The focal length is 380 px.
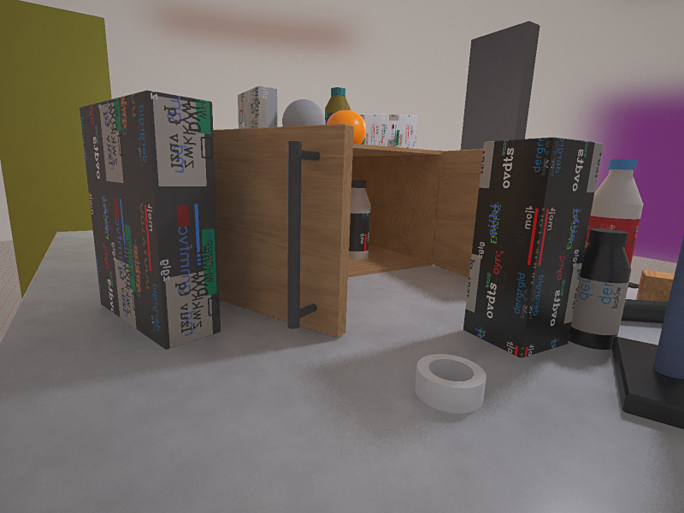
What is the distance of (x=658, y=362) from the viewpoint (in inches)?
11.50

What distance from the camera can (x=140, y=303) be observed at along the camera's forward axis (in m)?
0.353

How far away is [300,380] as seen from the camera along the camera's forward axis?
29.2 cm

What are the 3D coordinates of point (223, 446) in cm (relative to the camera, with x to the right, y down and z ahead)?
(-6.8, 11.0, 21.9)

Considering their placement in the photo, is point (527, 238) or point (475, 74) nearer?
point (527, 238)

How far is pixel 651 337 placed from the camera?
0.396 m

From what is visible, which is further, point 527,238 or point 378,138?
point 378,138

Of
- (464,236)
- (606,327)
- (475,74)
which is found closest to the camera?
(606,327)

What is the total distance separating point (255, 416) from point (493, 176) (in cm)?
28.3

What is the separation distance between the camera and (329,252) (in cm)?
35.1

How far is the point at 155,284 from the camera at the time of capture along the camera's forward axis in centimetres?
32.5

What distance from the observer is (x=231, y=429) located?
0.767 feet

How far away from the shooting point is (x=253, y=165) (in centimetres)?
38.6

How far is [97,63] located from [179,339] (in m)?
1.800

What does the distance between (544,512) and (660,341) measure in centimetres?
19.2

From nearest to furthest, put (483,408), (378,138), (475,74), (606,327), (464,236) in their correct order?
(483,408) < (606,327) < (464,236) < (378,138) < (475,74)

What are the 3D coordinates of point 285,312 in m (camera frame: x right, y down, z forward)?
(-0.059, 0.058, 0.395)

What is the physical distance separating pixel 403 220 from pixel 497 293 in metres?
0.383

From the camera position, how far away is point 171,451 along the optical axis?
214mm

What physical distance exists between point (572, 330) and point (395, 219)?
41.4 cm

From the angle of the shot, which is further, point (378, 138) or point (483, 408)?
point (378, 138)

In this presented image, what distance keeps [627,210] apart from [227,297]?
510 mm

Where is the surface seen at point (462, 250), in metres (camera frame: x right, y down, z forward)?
(0.191, -0.009, 0.601)
